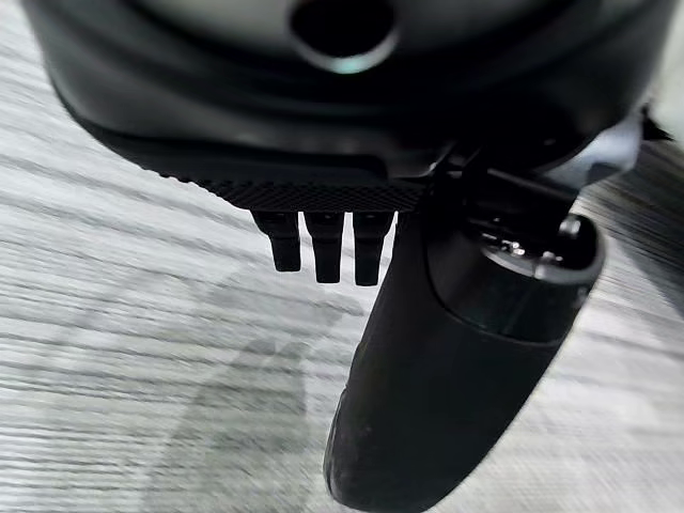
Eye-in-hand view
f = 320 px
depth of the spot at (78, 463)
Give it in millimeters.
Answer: Around 144 millimeters.
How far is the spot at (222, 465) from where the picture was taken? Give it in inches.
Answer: Around 6.5 inches.
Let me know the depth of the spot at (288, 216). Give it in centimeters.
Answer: Around 11.7 centimeters.
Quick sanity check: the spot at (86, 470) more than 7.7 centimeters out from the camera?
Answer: Yes.
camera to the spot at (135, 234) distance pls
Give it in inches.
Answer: Around 7.9 inches.
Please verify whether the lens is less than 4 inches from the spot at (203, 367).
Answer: No.
